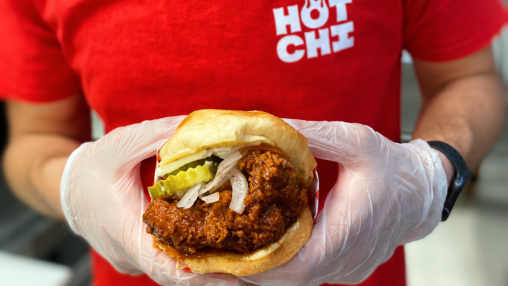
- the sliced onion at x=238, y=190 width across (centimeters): 1
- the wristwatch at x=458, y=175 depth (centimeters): 36
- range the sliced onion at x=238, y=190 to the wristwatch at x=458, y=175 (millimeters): 202
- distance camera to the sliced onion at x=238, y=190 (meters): 0.29
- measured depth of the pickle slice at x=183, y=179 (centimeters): 28
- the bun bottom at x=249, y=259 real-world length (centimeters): 11
